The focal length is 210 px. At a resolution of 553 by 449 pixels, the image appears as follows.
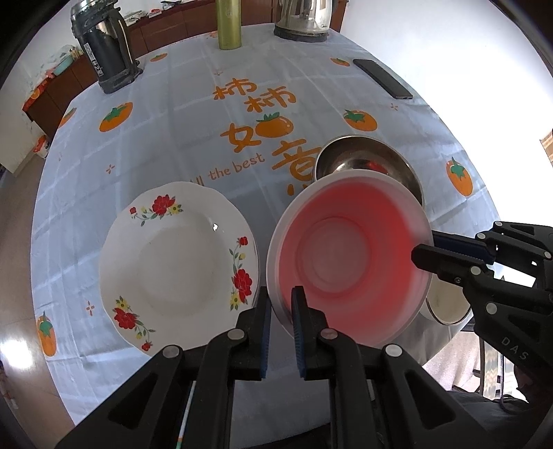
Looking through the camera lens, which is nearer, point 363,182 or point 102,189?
point 363,182

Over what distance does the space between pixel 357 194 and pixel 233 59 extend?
45.7cm

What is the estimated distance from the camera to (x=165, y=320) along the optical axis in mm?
183

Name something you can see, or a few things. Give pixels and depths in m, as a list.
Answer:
- pink bowl [349,256]: 0.166 m
- tablecloth [194,114]: 0.287 m

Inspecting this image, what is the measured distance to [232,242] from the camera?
0.20m

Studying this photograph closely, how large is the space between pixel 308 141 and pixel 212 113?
16.2 centimetres

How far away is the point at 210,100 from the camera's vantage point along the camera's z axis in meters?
0.30

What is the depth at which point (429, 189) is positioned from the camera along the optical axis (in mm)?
270

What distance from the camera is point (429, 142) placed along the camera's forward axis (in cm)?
30.2

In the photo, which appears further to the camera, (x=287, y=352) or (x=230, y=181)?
(x=230, y=181)

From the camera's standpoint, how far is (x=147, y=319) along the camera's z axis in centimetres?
17.6

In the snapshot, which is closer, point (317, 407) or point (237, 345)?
point (237, 345)

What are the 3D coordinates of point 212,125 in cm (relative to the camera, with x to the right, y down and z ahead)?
(-10.1, -17.2, 28.0)

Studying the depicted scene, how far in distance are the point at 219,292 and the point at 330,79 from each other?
1.410 feet

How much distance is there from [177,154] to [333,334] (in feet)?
0.97

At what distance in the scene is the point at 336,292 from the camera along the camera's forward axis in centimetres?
16.5

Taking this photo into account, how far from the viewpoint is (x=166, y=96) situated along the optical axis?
304mm

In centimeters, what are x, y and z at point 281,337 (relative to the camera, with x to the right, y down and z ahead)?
(0.3, 10.4, 20.5)
